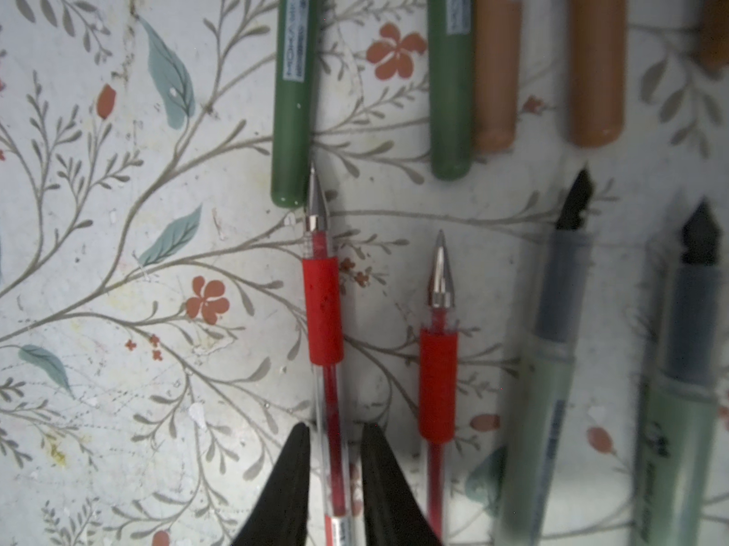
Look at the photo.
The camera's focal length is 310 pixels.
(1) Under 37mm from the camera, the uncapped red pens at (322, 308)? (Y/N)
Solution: N
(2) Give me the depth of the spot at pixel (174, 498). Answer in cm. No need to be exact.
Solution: 11cm
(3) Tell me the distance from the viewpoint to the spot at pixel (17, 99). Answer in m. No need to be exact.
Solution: 0.09m
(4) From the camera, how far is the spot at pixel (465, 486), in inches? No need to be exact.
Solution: 4in
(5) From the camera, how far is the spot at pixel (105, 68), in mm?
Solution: 91mm
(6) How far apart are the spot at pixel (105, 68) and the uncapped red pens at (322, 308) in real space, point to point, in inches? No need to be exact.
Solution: 4in
